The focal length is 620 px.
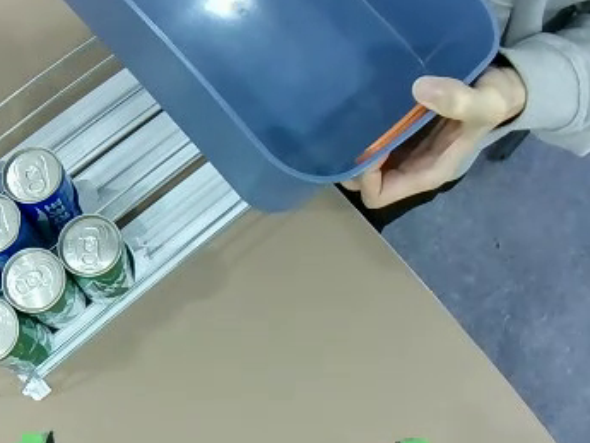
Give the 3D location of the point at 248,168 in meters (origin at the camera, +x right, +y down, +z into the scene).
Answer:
(-0.027, -0.032, 0.369)

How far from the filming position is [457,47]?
442mm

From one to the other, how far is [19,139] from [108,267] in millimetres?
254

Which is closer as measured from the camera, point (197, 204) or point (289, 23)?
point (289, 23)

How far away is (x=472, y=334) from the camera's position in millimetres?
1604

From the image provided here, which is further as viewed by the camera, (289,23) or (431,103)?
(289,23)

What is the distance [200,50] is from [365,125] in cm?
13.3

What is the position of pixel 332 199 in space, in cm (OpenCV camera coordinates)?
(4.1, -2.4, 66.2)

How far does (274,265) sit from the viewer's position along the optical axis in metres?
0.629

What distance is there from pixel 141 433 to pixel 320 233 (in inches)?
10.80

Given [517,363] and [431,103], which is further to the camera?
[517,363]

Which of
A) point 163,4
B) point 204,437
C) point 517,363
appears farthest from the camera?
point 517,363

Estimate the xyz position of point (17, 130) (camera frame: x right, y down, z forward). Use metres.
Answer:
(-0.299, -0.104, 0.623)

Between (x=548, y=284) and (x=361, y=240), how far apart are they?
48.66 inches

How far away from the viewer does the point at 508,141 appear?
165.2 centimetres

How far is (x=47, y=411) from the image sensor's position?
21.54 inches

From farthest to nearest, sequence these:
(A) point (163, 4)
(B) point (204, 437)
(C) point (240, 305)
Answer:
(C) point (240, 305) → (B) point (204, 437) → (A) point (163, 4)

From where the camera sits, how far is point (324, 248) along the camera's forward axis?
64.4 cm

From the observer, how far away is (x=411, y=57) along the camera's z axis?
0.476m

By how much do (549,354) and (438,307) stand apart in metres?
1.168

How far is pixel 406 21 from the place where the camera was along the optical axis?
46.8 centimetres

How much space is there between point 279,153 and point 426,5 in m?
0.161

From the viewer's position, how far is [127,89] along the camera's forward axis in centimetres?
65.3
